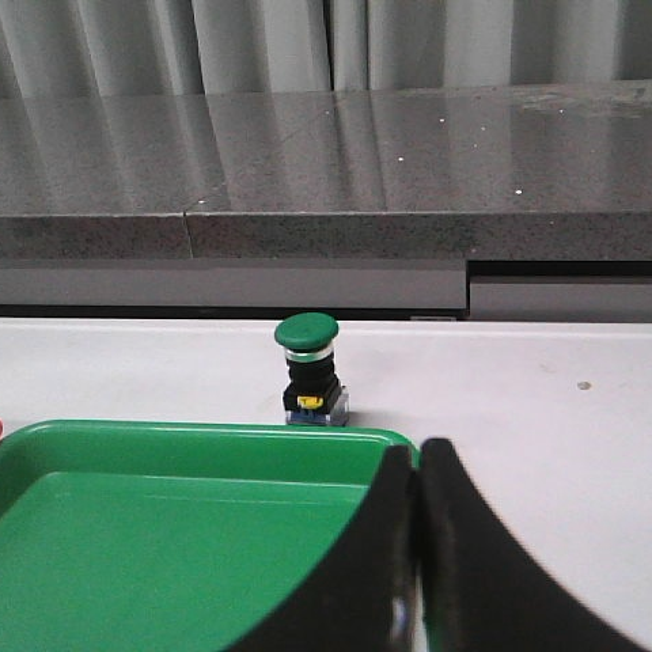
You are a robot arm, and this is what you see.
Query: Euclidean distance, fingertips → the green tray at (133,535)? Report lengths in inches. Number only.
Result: 11.6
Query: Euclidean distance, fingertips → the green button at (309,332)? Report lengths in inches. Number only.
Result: 11.2
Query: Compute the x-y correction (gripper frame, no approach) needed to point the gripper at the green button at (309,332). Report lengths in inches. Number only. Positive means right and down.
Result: -2.6, 3.1
